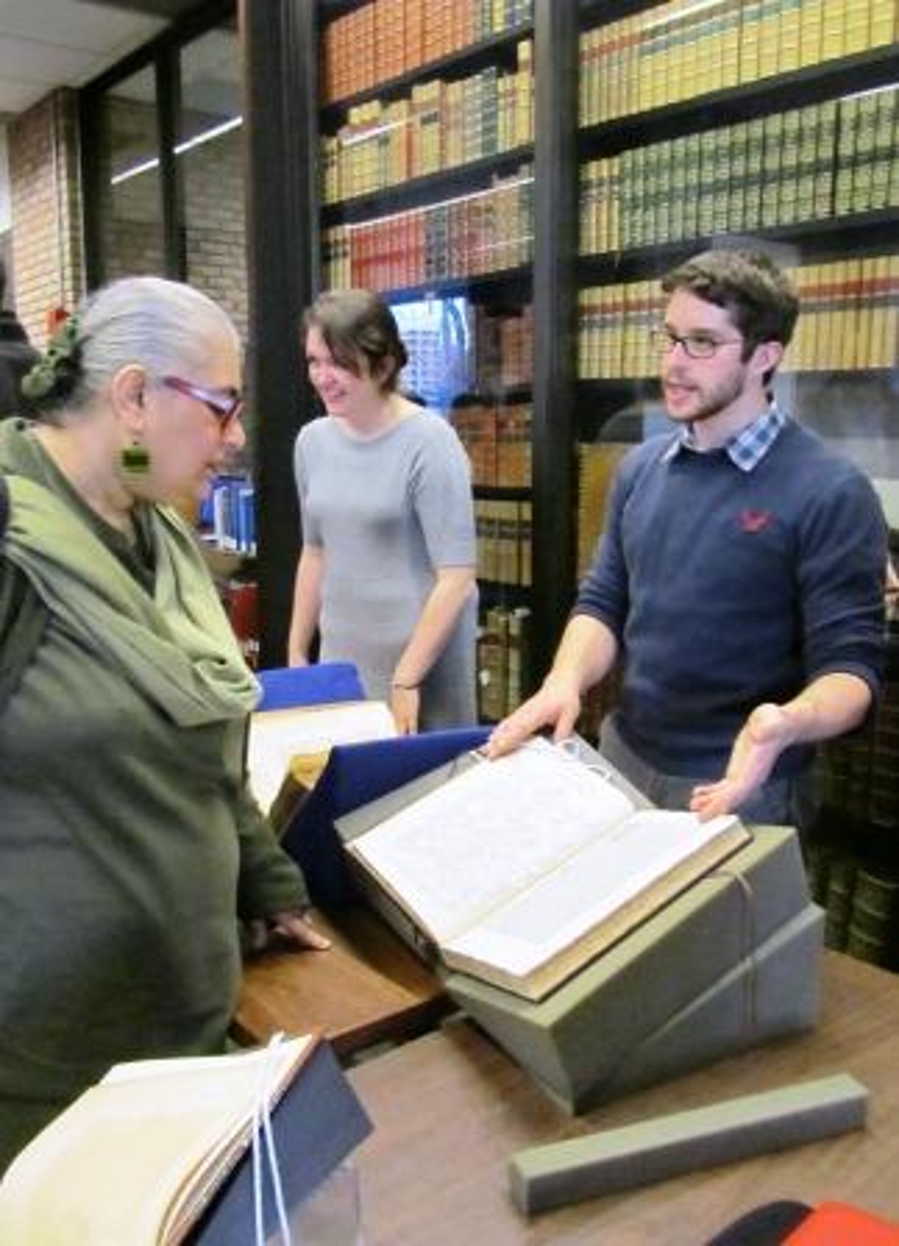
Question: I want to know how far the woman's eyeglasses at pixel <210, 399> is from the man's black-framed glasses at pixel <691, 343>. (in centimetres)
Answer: That's roughly 78.8 cm.

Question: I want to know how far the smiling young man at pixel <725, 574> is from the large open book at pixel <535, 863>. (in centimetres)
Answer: That's roughly 71.7 cm.

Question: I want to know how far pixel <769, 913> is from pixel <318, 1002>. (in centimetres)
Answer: That's roughly 49.6 cm.

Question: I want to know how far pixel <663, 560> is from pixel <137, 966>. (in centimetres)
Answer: That's roughly 99.0 cm.

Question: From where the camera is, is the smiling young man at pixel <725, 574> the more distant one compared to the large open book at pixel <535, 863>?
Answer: yes

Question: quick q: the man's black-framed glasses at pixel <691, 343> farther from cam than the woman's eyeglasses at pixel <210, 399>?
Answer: yes

